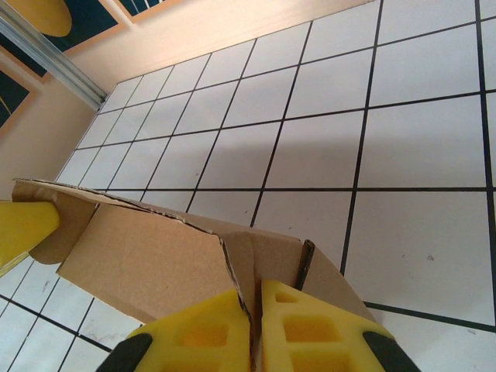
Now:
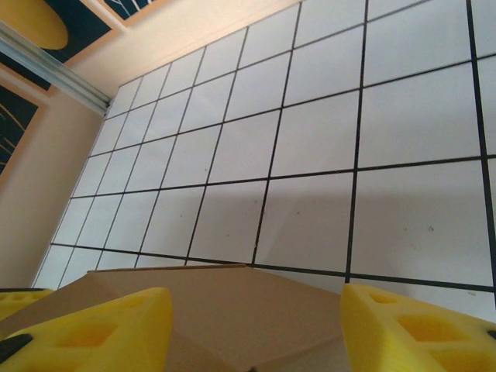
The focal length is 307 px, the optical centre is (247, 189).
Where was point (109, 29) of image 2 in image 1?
[116, 23]
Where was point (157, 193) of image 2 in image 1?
[143, 193]
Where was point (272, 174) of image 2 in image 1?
[266, 186]
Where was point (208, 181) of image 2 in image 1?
[197, 186]
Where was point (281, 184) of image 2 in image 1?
[275, 196]
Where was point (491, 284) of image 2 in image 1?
[493, 324]
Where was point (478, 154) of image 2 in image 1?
[483, 185]
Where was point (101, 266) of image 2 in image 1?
hidden
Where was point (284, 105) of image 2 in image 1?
[285, 118]
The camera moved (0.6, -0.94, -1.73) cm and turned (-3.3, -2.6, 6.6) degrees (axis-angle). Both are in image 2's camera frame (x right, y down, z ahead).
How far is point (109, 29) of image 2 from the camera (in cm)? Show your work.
Match in image 1: (116, 23)
Lens distortion: small
With the camera's turn undone = (116, 23) rotated by (3.3, 2.6, -6.6) degrees = (109, 19)
Parallax in y = 19 - 29 = -10 px
Pixels from centre = 19 - 189 = -170 px
Depth = (focal length * move down - pixels from centre * move ahead) / parallax = (307 * (-0.94) - (-170) * (-1.73)) / (-10) = (-288.58 - 294.1) / (-10) = -582.68 / (-10) = 58.3 cm
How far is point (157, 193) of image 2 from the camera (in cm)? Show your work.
Match in image 1: (143, 193)
Lens distortion: small
With the camera's turn undone = (143, 193) rotated by (3.3, 2.6, -6.6) degrees = (158, 186)
Parallax in y = 186 - 193 = -7 px, too small to triangulate
Estimated depth ≈ 47.2 cm
